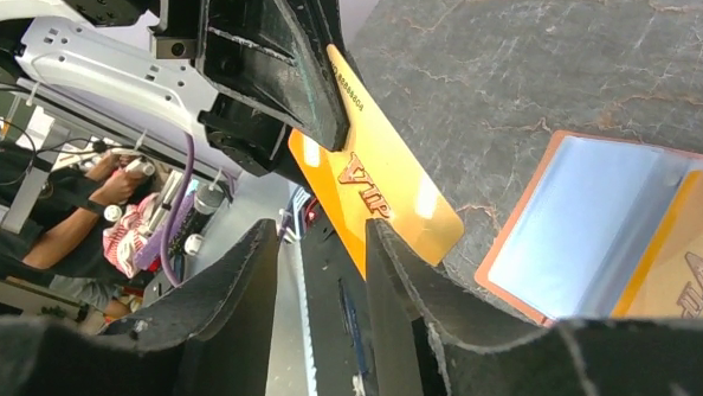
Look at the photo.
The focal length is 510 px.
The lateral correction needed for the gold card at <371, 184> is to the right.
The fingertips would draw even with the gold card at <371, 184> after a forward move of 2.5 cm.
